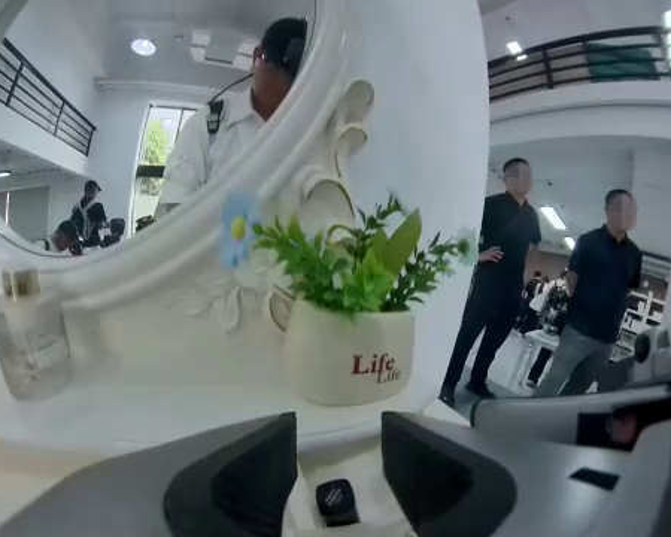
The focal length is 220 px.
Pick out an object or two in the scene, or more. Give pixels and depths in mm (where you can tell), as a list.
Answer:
- bottle (27, 342)
- pot (348, 358): 156 mm

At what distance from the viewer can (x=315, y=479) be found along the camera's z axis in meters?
0.117

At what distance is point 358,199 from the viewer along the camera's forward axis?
0.295 meters

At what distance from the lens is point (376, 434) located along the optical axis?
0.478 feet

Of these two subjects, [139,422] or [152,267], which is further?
[152,267]

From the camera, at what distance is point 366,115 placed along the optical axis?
25.3cm

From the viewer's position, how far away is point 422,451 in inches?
2.24

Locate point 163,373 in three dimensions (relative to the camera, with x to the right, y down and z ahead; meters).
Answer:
(-0.168, 0.097, 0.170)

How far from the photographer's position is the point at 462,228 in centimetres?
43.9

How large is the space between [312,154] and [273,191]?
0.196 ft

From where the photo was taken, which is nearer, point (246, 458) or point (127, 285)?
point (246, 458)

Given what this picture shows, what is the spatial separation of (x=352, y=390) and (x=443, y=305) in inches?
13.82

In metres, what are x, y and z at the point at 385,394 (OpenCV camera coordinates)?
(0.044, 0.108, 0.172)

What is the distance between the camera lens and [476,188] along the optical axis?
451 millimetres

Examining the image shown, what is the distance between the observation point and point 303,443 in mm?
123

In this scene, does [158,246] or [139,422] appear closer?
[139,422]

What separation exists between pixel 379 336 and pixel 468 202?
42.2 centimetres

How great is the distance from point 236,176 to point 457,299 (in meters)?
0.475
